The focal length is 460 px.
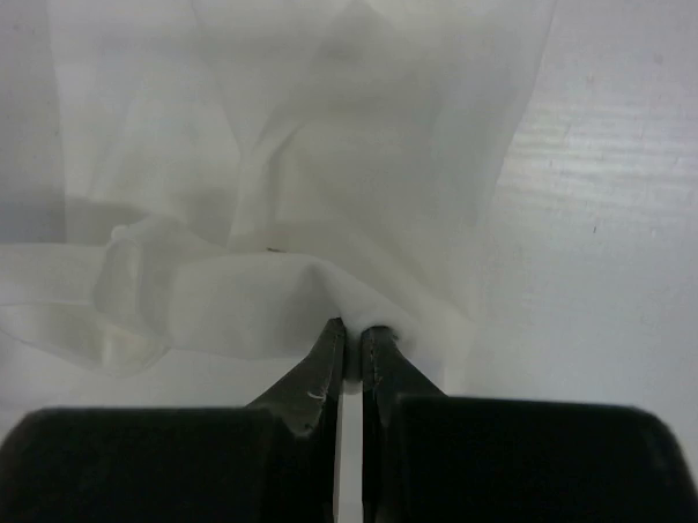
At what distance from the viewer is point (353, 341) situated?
0.393 ft

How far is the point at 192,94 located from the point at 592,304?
0.21m

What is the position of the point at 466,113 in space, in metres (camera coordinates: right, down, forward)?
(0.051, -0.064, 0.196)

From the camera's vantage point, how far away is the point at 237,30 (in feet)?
0.68

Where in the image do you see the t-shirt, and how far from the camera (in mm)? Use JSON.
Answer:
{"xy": [289, 152], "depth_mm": 217}

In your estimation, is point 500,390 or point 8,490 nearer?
point 8,490

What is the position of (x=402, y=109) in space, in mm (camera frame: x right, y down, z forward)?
(24, -68, 201)

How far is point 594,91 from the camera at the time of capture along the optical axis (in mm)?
184

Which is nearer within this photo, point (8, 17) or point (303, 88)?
point (303, 88)

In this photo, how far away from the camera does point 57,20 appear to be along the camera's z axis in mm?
227

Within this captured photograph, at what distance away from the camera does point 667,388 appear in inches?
8.15

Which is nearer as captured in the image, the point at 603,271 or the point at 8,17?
the point at 603,271

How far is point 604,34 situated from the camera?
178 millimetres

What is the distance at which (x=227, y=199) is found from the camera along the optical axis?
0.23 meters

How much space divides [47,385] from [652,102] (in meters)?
0.37

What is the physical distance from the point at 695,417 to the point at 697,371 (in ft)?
0.08

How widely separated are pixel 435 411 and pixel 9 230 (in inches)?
12.43

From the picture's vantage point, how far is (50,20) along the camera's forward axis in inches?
8.96
